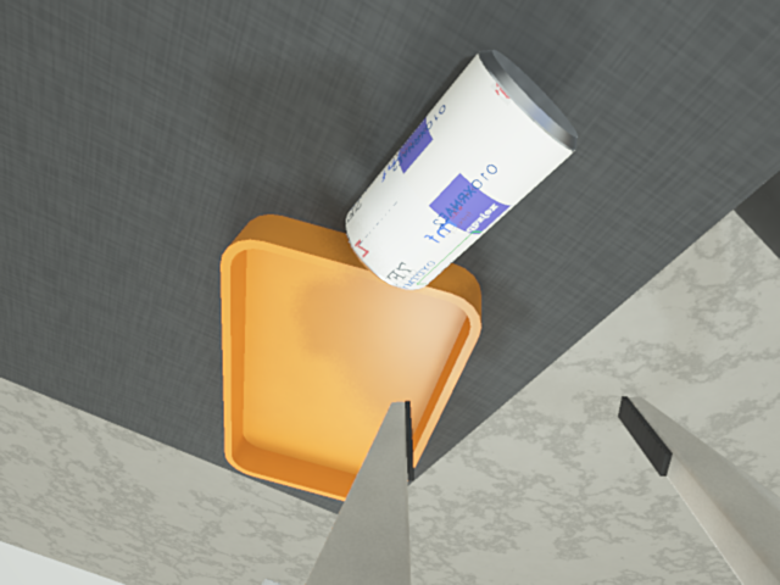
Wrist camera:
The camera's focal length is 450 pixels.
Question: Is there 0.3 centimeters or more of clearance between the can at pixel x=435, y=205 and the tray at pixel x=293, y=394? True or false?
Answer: true

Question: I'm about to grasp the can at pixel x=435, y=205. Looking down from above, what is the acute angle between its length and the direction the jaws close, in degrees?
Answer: 51

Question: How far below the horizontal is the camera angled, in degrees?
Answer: 51

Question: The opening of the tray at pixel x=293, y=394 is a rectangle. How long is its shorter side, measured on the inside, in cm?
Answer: 17.2

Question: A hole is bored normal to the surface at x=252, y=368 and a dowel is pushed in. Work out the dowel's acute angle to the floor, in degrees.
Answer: 90

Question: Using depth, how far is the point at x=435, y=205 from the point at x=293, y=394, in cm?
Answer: 27.7

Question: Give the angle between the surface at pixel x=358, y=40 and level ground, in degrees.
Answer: 0

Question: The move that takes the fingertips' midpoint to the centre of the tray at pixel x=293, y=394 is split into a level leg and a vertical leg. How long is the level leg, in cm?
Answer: 21.7

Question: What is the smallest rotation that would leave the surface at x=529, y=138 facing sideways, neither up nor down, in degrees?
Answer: 83

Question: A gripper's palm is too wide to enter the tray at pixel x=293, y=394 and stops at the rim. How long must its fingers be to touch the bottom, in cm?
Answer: 2.9

